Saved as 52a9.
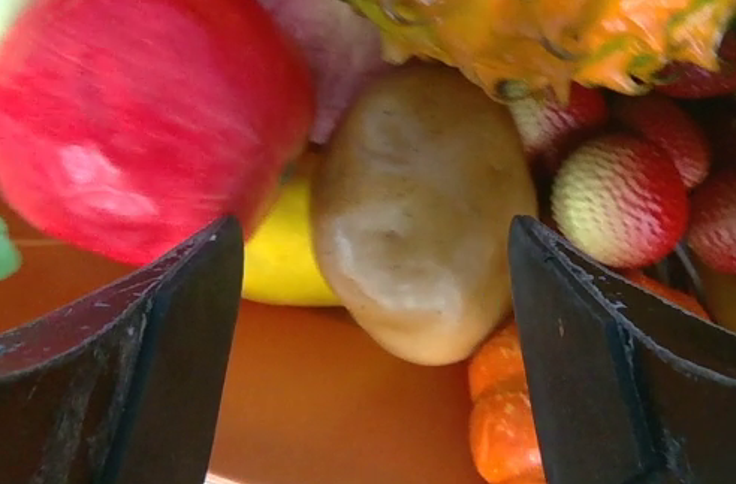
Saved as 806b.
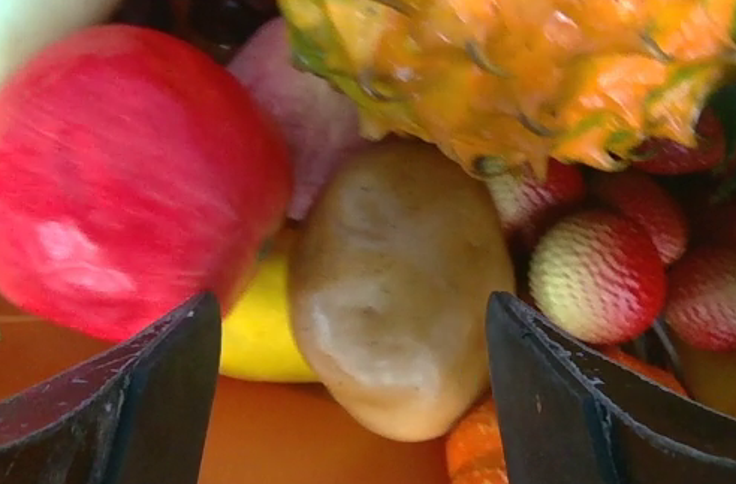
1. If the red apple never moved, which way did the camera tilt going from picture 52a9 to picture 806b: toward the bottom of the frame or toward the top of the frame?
toward the top of the frame
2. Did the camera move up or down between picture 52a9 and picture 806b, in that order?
up
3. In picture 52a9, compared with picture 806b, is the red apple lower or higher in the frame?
higher
